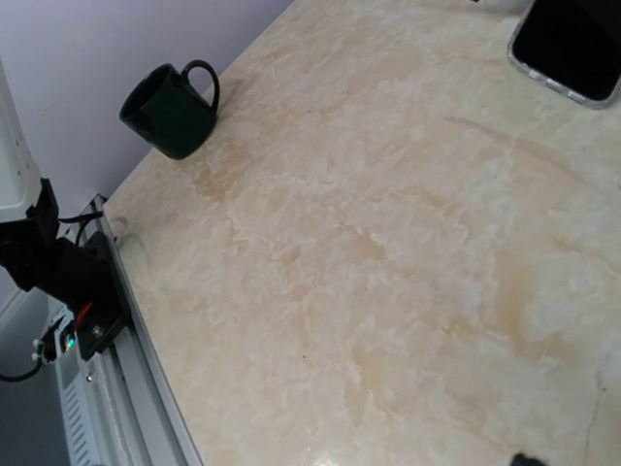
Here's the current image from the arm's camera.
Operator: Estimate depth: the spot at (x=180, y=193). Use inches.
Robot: roughly 21.4 inches
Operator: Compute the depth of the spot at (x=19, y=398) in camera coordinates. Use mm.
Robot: roughly 512 millimetres
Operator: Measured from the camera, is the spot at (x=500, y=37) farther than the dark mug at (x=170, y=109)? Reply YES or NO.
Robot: NO
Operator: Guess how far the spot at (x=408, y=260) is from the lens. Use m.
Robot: roughly 0.308 metres
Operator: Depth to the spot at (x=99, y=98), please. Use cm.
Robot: roughly 66.1 centimetres
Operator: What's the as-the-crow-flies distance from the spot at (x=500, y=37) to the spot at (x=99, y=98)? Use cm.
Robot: roughly 53.8 centimetres
